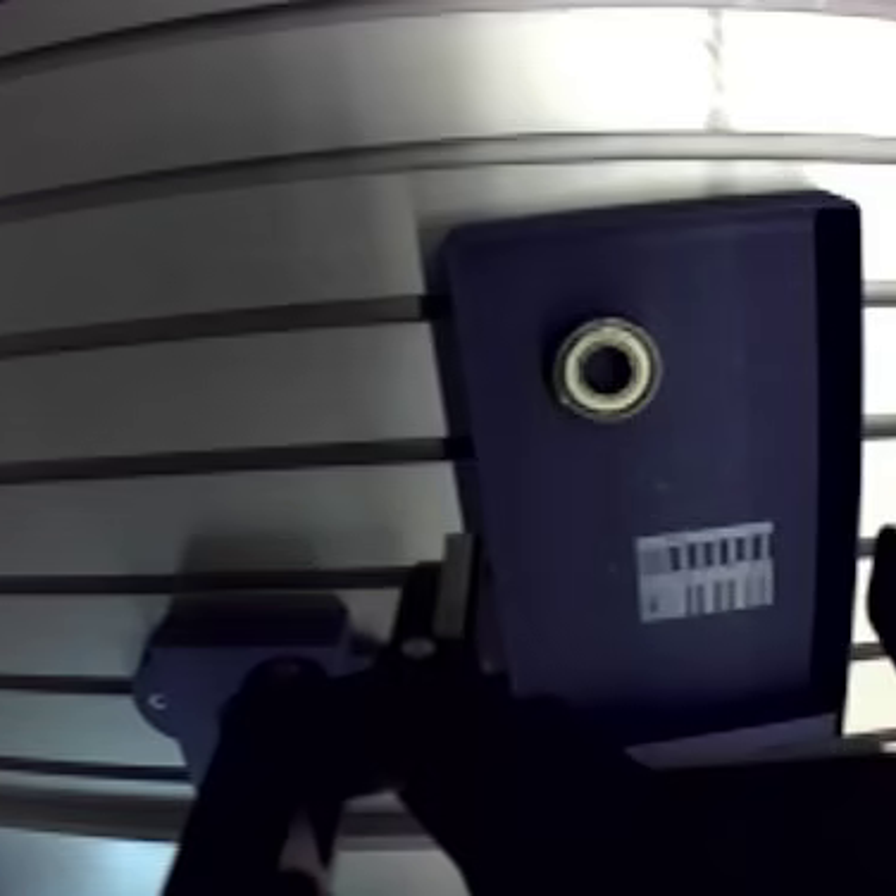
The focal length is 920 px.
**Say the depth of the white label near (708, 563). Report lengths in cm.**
~32.7cm

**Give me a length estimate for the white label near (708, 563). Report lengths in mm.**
~50mm

